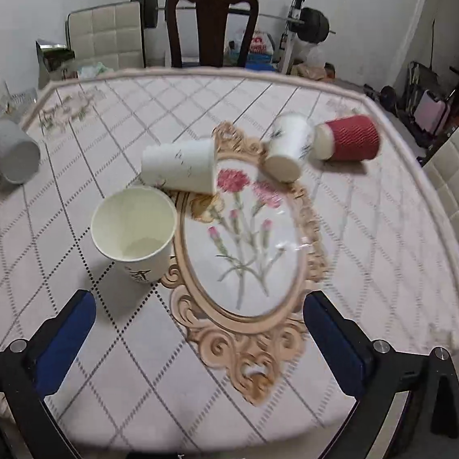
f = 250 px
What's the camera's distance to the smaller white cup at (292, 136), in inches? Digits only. 12.5
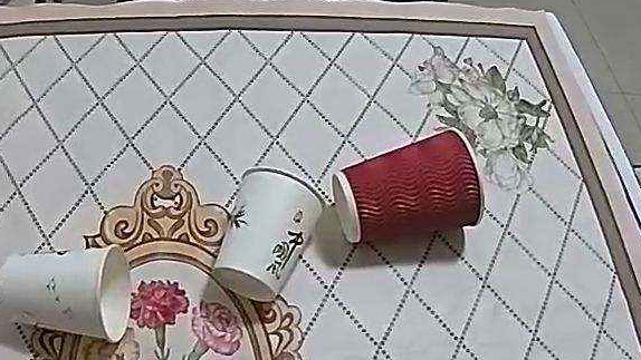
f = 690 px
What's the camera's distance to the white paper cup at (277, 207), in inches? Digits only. 20.8
